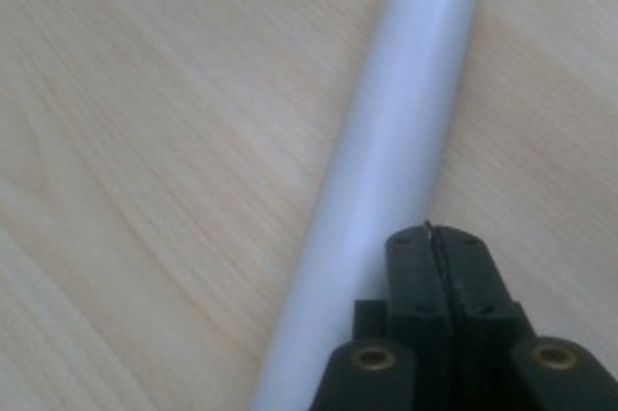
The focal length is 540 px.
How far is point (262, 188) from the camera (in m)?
0.139
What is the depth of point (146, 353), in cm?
12.2
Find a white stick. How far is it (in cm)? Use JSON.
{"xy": [375, 193], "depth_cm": 11.3}
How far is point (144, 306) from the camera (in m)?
0.126
